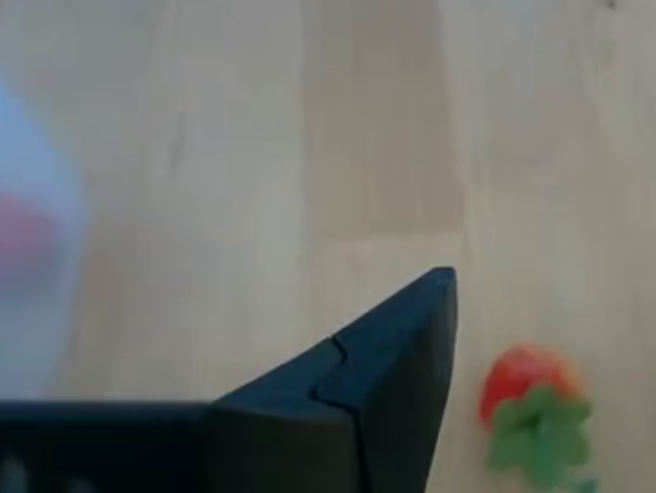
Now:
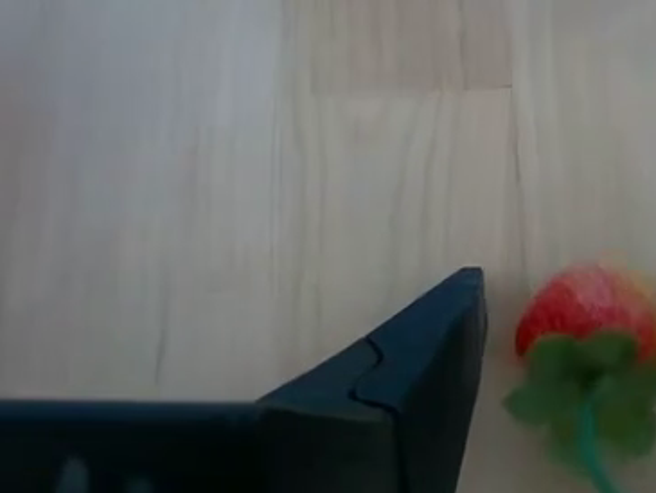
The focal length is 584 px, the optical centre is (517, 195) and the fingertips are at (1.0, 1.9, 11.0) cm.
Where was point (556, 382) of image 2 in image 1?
[512, 433]
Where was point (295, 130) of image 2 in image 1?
[313, 267]
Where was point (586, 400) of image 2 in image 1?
[535, 440]
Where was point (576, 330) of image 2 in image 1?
[514, 394]
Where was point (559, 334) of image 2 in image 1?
[503, 398]
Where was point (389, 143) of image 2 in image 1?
[379, 272]
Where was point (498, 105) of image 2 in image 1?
[456, 243]
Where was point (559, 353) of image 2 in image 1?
[505, 411]
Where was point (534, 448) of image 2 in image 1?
[501, 482]
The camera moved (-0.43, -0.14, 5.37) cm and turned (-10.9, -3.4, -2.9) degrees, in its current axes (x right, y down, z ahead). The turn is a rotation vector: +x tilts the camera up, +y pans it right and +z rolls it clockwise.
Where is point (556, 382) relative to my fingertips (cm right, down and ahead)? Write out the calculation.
Same point in image 1: (512, 433)
Lens distortion: small
With the camera's turn undone = (512, 433) rotated by (10.9, 3.4, 2.9) degrees = (537, 312)
Shift in y = 312 - 382 = -70 px
Pixels from centre = 312 - 195 = 117 px
Depth = (focal length * move down - pixels from centre * move ahead) / shift = (584 * (-0.14) - 117 * 5.37) / (-70) = (-81.76 - 628.29) / (-70) = -710.05 / (-70) = 10.1 cm
Right of the camera = (x - centre x) * depth / focal length = (556 - 517) * 10.1 / 584 = 0.7 cm
Down from the camera = (y - centre y) * depth / focal length = (382 - 195) * 10.1 / 584 = 3.2 cm
From the fingertips = (right, down, depth) - fingertips = (0.7, 3.2, 10.1) - (1.0, 1.9, 11.0) = (-0.3, 1.3, -0.9) cm
Would the fingertips close on that exact spot? yes
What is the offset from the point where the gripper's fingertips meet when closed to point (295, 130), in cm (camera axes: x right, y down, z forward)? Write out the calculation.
Same point in image 1: (313, 267)
Lens distortion: small
With the camera's turn undone = (313, 267) rotated by (10.9, 3.4, 2.9) degrees = (351, 146)
Shift in x = 351 - 295 = 56 px
Pixels from centre = 351 - 517 = -166 px
Depth = (focal length * move right - pixels from centre * move ahead) / shift = (584 * (-0.43) - (-166) * 5.37) / 56 = (-251.12 - (-891.42)) / 56 = 640.3 / 56 = 11.4 cm
Right of the camera = (x - centre x) * depth / focal length = (295 - 517) * 11.4 / 584 = -4.3 cm
Down from the camera = (y - centre y) * depth / focal length = (130 - 195) * 11.4 / 584 = -1.3 cm
From the fingertips = (right, down, depth) - fingertips = (-4.3, -1.3, 11.4) - (1.0, 1.9, 11.0) = (-5.3, -3.2, 0.4) cm
Would the fingertips close on that exact spot? no
